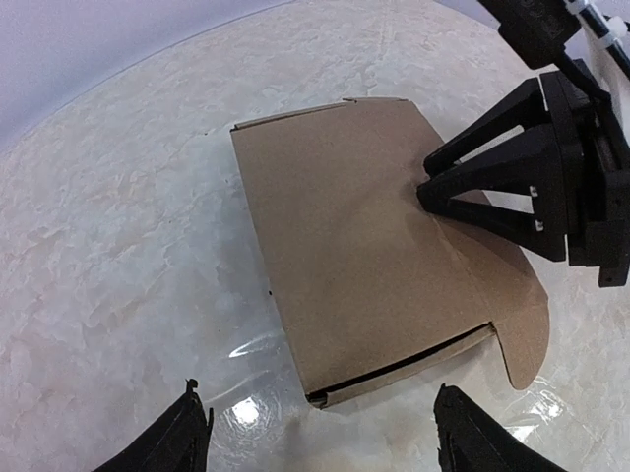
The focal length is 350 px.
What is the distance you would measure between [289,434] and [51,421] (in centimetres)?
16.6

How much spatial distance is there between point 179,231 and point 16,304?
16.3cm

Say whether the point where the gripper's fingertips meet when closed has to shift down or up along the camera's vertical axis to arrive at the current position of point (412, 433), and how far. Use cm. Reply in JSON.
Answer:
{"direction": "down", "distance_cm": 6.0}

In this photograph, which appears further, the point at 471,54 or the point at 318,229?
the point at 471,54

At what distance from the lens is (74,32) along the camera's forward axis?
31.9 cm

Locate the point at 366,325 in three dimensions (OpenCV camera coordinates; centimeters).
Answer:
(2.2, 3.9, 14.7)

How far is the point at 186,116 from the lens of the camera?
12.32 inches

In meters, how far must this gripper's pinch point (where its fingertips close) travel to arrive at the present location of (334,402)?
0.04

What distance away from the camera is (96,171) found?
0.28m

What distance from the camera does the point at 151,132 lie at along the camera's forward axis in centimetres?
30.3

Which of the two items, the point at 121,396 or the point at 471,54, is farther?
the point at 471,54

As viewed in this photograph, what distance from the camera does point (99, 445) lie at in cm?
16.1

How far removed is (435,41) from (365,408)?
43.9 centimetres

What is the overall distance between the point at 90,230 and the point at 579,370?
15.16 inches

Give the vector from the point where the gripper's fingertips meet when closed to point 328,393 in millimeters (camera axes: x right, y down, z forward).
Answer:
(4, 14, 40)

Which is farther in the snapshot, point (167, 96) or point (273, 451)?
point (167, 96)

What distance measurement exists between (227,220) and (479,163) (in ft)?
0.58

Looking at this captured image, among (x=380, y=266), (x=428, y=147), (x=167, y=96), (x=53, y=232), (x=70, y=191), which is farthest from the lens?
(x=167, y=96)

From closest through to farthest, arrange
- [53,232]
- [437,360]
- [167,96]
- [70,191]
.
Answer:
[437,360] → [53,232] → [70,191] → [167,96]

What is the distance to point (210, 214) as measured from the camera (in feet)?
0.82

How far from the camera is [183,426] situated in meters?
0.08

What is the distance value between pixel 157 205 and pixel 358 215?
168mm

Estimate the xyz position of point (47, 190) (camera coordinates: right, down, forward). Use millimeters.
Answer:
(-265, -46, 271)

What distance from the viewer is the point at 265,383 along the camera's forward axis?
0.19 meters

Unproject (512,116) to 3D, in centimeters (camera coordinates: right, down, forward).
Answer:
(9.6, -5.9, 14.4)

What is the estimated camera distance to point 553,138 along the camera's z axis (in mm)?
106

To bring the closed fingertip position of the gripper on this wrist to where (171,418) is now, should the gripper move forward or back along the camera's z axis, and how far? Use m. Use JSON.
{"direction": "back", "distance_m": 0.020}
